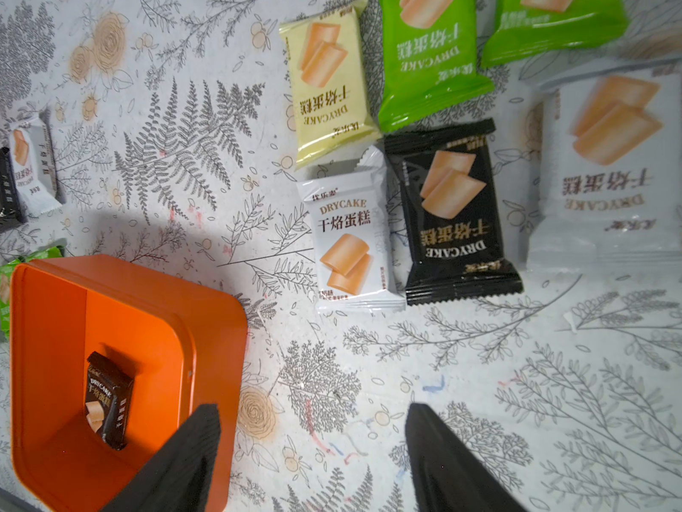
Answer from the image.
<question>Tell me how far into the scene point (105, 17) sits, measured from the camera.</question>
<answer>0.225 m</answer>
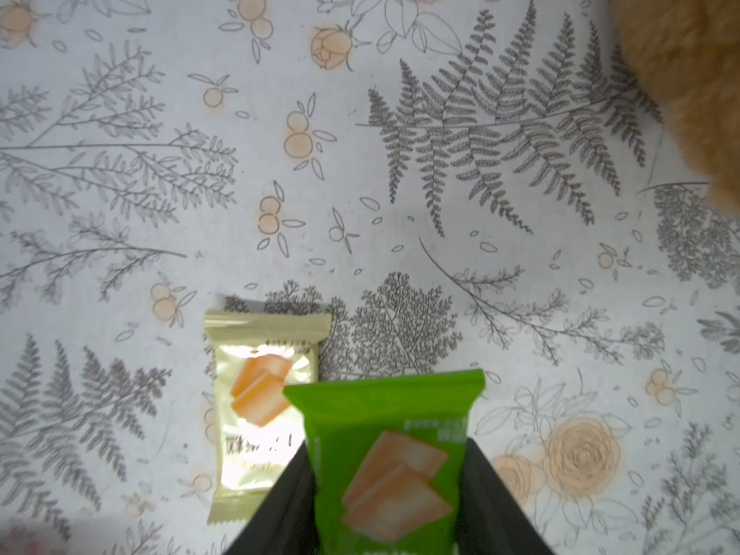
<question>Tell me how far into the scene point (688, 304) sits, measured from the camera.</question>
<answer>0.148 m</answer>
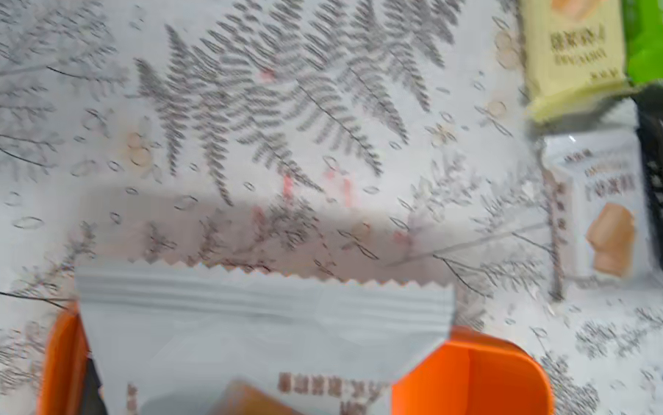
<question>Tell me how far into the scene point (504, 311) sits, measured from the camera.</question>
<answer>0.258 m</answer>
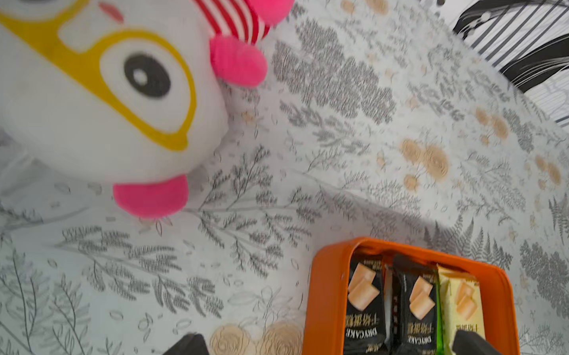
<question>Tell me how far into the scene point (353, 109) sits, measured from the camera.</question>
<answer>0.296 m</answer>
